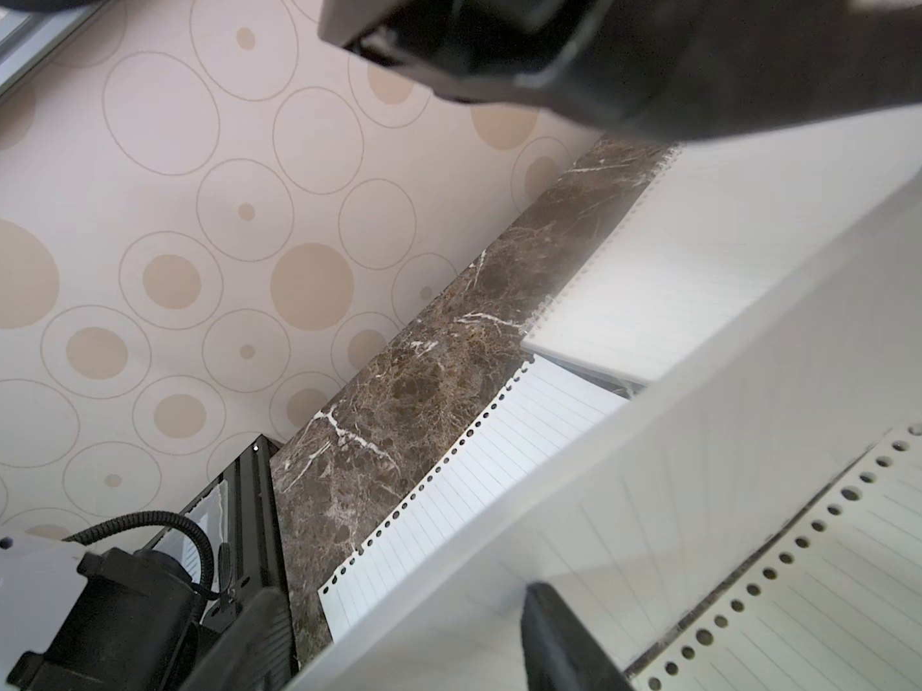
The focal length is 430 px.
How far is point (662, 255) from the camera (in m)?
0.347
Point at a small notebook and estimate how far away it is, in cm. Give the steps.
Location: (547, 404)
Edges: (319, 593), (581, 377)
Size in the image = sqrt((581 - 319)^2 + (593 - 377)^2) = 340 px
Physical size: about 25.4 cm
Depth = focal length * physical size / size in the image = 430 * 25.4 / 340 = 32.1 cm
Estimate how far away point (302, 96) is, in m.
0.477
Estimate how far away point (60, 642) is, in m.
0.219
